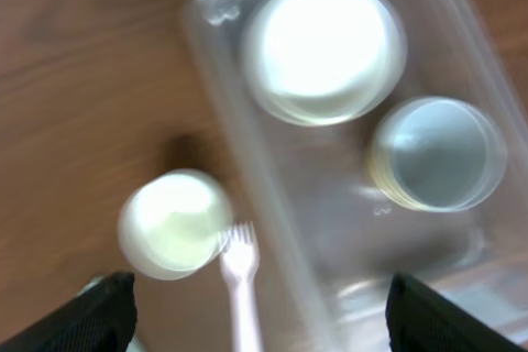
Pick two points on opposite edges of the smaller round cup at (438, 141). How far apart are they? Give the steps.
True span ≈ 7.4 cm
Endpoints: (432, 210), (443, 98)
Apparent span = √((443 − 432)² + (210 − 98)²) = 113 px
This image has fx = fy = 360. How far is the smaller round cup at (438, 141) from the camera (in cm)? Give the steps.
Distance from the camera = focal length × true span / apparent span = 360 × 7.4 / 113 = 23.6 cm
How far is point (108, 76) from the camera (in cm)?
37.7
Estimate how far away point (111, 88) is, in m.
0.376
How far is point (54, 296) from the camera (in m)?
0.373
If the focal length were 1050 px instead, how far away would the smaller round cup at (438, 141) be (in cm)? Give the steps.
Distance from the camera = focal length × true span / apparent span = 1050 × 7.4 / 113 = 68.8 cm
